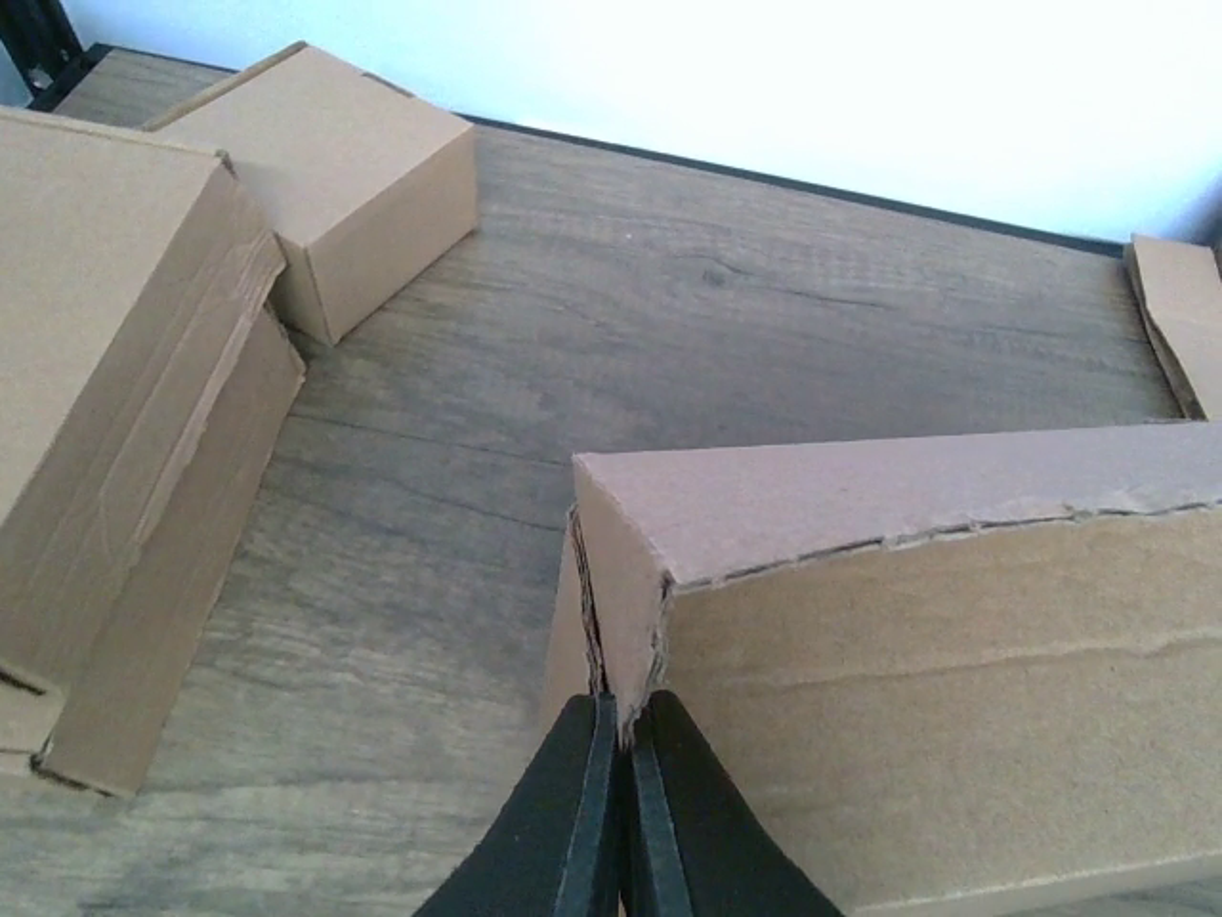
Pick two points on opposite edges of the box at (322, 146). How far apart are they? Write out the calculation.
Real size: about 12.4 cm
Opposite edges: (262, 62), (414, 275)
Apparent size = sqrt((414 - 262)^2 + (275 - 62)^2) = 262 px
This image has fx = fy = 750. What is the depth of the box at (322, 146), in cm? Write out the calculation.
Depth = focal length * real size / apparent size = 750 * 12.4 / 262 = 35.5 cm
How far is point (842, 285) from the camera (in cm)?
42.3
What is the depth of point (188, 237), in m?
0.247
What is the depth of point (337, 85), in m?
0.358
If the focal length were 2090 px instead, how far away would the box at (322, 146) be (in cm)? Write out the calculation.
Depth = focal length * real size / apparent size = 2090 * 12.4 / 262 = 98.9 cm
